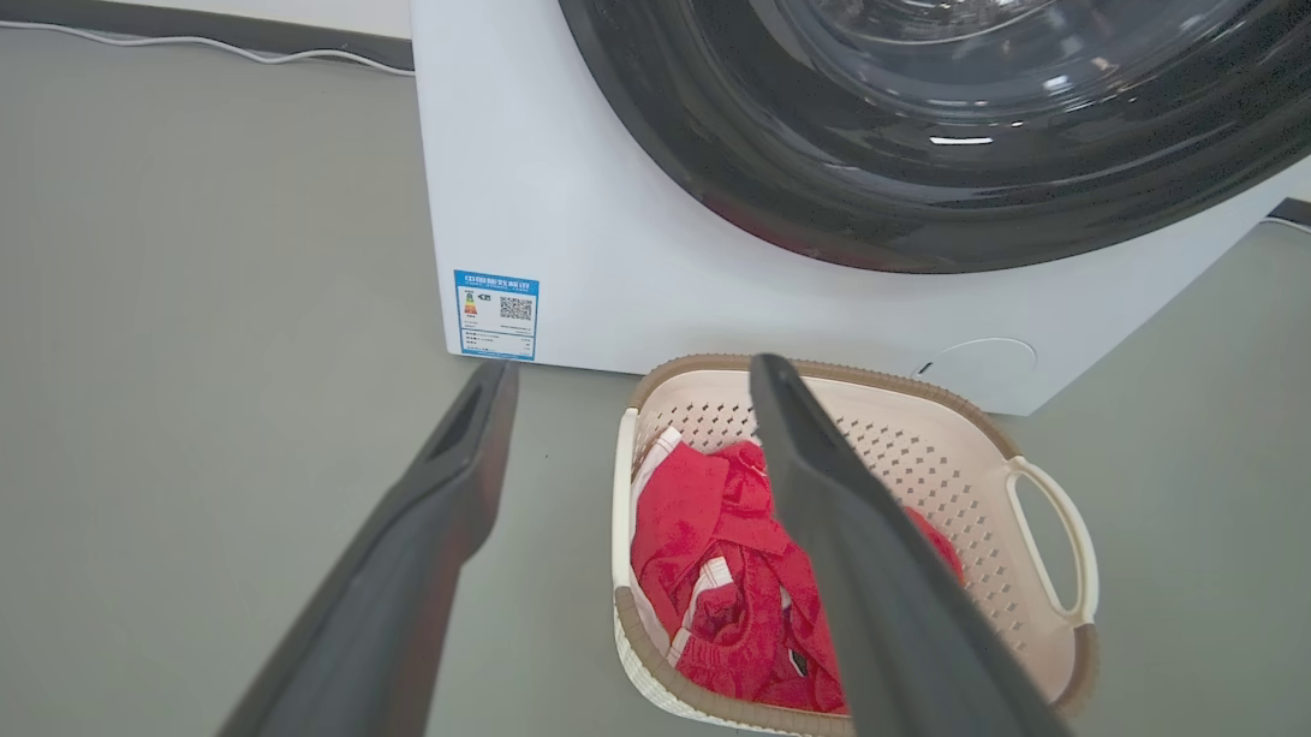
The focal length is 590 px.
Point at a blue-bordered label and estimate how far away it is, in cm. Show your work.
Location: (496, 299)
Edges: (457, 313), (536, 318)
Apparent size = √((536 − 457)² + (318 − 313)²) = 79 px
True size ≈ 6.4 cm
Depth = focal length × true size / apparent size = 590 × 6.4 / 79 = 47.8 cm
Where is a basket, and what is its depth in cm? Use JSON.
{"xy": [935, 450], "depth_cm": 46.5}
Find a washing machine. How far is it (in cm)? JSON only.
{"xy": [865, 119], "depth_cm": 34.5}
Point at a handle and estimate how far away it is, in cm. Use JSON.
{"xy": [1020, 470], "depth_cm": 41.3}
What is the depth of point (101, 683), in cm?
34.0
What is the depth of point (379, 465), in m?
0.464
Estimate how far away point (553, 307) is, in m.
0.480
